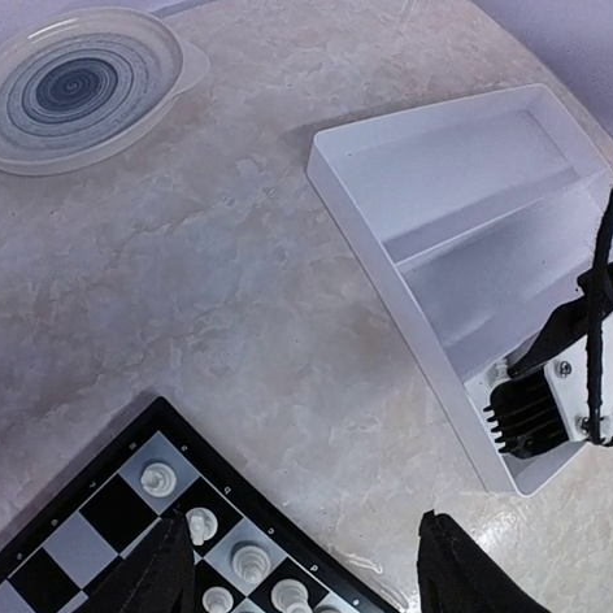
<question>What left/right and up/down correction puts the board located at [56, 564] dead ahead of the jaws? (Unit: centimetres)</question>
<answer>13.1 centimeters left, 12.0 centimeters down</answer>
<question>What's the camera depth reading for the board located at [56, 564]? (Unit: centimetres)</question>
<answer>19.7 centimeters</answer>
